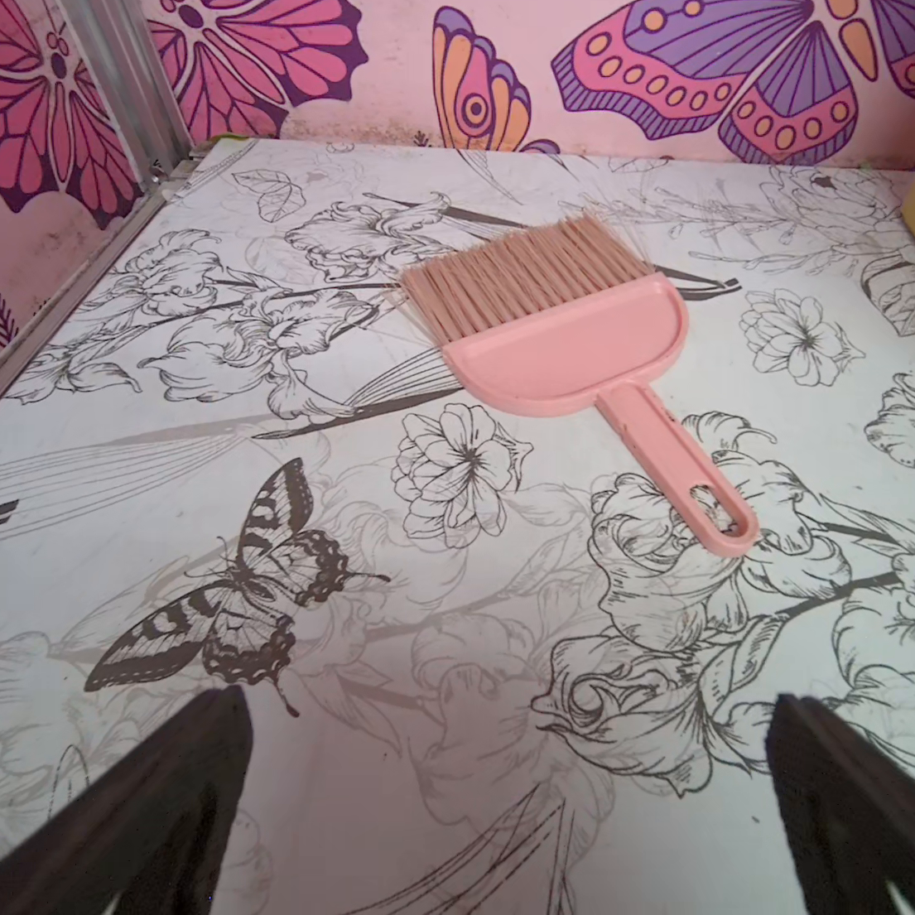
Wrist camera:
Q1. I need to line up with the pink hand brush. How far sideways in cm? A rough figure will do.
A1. Right 2 centimeters

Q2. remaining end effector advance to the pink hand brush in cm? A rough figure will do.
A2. ~19 centimeters

